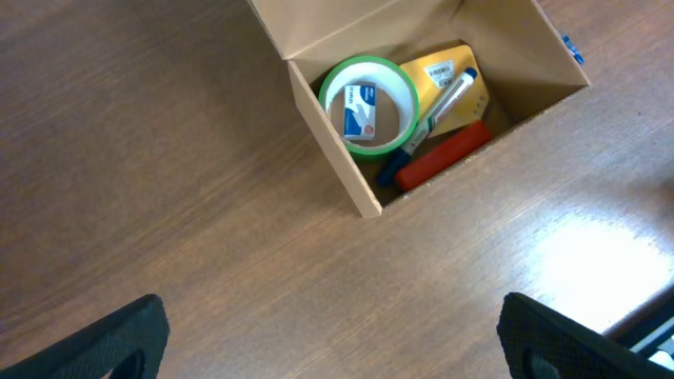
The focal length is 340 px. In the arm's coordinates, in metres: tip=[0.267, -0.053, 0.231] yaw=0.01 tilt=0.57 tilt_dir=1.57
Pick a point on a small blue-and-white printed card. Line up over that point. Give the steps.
Small blue-and-white printed card: at (360, 114)
Where the gripper would land: (333, 252)
Offset right in the image ≈ 0.024 m
Offset up in the image ≈ 0.133 m
Image right, in the arm's axes = (cos(yaw), sin(yaw)) = (cos(0.01), sin(0.01)) = (1.000, 0.010)
Image up, in the arm's axes = (-sin(yaw), cos(yaw)) = (-0.010, 1.000)
Move = offset right * image right + offset up * image up = 0.024 * (1.000, 0.010) + 0.133 * (-0.010, 1.000) = (0.023, 0.133) m
New position = tip + move = (0.267, -0.053) + (0.023, 0.133) = (0.290, 0.080) m
Distance to move = sqrt(0.023^2 + 0.133^2) = 0.135 m
Lined up before moving (within 0.02 m)? 0.135 >= 0.02, so no
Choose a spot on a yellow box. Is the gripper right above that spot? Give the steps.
Yellow box: at (442, 72)
Where the gripper would land: (333, 252)
Offset right in the image ≈ 0.107 m
Offset up in the image ≈ 0.179 m
Image right, in the arm's axes = (cos(yaw), sin(yaw)) = (cos(0.01), sin(0.01)) = (1.000, 0.010)
Image up, in the arm's axes = (-sin(yaw), cos(yaw)) = (-0.010, 1.000)
Move = offset right * image right + offset up * image up = 0.107 * (1.000, 0.010) + 0.179 * (-0.010, 1.000) = (0.105, 0.180) m
New position = tip + move = (0.267, -0.053) + (0.105, 0.180) = (0.372, 0.127) m
Distance to move = sqrt(0.105^2 + 0.180^2) = 0.208 m
Lined up (within 0.02 m)? 0.208 >= 0.02, so no
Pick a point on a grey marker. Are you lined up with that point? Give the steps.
Grey marker: at (448, 97)
Where the gripper would land: (333, 252)
Offset right in the image ≈ 0.108 m
Offset up in the image ≈ 0.149 m
Image right, in the arm's axes = (cos(yaw), sin(yaw)) = (cos(0.01), sin(0.01)) = (1.000, 0.010)
Image up, in the arm's axes = (-sin(yaw), cos(yaw)) = (-0.010, 1.000)
Move = offset right * image right + offset up * image up = 0.108 * (1.000, 0.010) + 0.149 * (-0.010, 1.000) = (0.107, 0.150) m
New position = tip + move = (0.267, -0.053) + (0.107, 0.150) = (0.374, 0.097) m
Distance to move = sqrt(0.107^2 + 0.150^2) = 0.184 m
Lined up (within 0.02 m)? 0.184 >= 0.02, so no
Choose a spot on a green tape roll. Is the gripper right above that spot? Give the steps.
Green tape roll: at (369, 63)
Where the gripper would land: (333, 252)
Offset right in the image ≈ 0.030 m
Offset up in the image ≈ 0.170 m
Image right, in the arm's axes = (cos(yaw), sin(yaw)) = (cos(0.01), sin(0.01)) = (1.000, 0.010)
Image up, in the arm's axes = (-sin(yaw), cos(yaw)) = (-0.010, 1.000)
Move = offset right * image right + offset up * image up = 0.030 * (1.000, 0.010) + 0.170 * (-0.010, 1.000) = (0.028, 0.170) m
New position = tip + move = (0.267, -0.053) + (0.028, 0.170) = (0.295, 0.117) m
Distance to move = sqrt(0.028^2 + 0.170^2) = 0.172 m
Lined up (within 0.02 m)? 0.172 >= 0.02, so no
